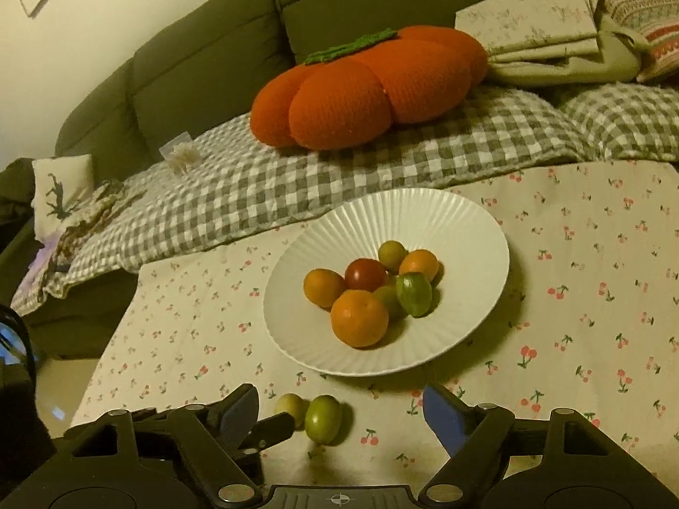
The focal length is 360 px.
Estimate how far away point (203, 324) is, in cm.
39.3
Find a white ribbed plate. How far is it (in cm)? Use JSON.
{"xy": [445, 223], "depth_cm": 31.1}
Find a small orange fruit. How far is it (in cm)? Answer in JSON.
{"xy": [358, 313], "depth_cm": 24.5}
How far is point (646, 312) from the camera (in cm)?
19.9
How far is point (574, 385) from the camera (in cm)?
19.7
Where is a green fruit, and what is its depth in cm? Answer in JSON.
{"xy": [413, 287], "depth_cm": 26.0}
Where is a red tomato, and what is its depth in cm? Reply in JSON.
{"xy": [368, 274], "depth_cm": 29.8}
